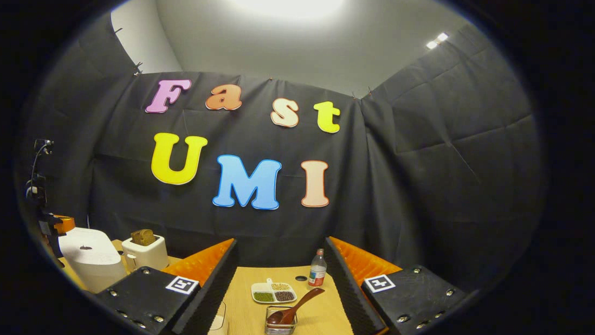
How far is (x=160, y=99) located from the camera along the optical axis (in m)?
0.844

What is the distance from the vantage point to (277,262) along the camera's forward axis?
0.845 m

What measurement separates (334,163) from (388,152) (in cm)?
37.2

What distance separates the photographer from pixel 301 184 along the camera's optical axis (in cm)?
102.2

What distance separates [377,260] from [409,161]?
895 millimetres

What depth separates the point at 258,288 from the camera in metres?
0.494

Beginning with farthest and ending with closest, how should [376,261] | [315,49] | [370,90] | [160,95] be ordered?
[315,49] > [370,90] > [160,95] > [376,261]

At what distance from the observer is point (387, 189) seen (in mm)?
898

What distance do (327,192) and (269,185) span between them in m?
0.357

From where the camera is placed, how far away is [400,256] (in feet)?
2.202

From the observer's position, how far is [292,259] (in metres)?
0.869

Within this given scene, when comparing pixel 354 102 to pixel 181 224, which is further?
pixel 354 102

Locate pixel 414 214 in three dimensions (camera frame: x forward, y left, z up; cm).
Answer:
(70.1, -60.2, -26.9)

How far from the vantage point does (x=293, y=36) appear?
5.849 feet

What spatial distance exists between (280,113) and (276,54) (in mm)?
1928

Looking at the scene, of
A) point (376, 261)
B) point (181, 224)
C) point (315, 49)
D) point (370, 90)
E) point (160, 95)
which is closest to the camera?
point (376, 261)

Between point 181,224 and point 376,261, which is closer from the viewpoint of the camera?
point 376,261

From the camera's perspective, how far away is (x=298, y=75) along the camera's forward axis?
266.9cm

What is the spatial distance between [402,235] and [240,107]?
130.7cm

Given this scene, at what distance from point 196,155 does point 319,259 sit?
859mm

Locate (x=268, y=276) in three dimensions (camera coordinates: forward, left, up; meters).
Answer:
(0.621, 0.114, -0.548)

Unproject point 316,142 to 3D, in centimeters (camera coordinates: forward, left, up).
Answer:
(114.6, -12.7, 19.0)
